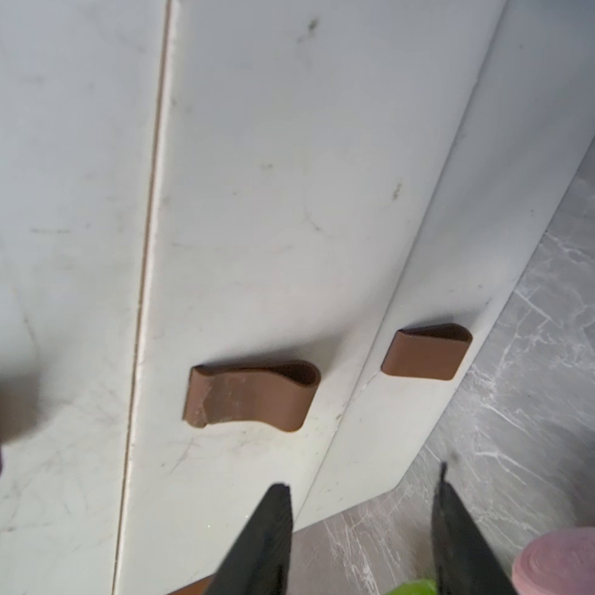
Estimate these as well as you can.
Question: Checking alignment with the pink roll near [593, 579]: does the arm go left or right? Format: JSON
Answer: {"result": "right"}

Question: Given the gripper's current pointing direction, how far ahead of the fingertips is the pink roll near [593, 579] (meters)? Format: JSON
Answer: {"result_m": 0.013}

